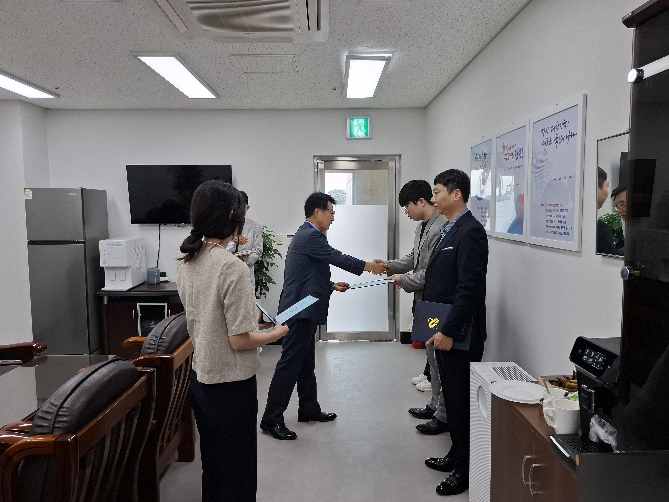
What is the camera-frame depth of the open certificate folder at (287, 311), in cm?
211.6
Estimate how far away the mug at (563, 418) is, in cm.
154.9
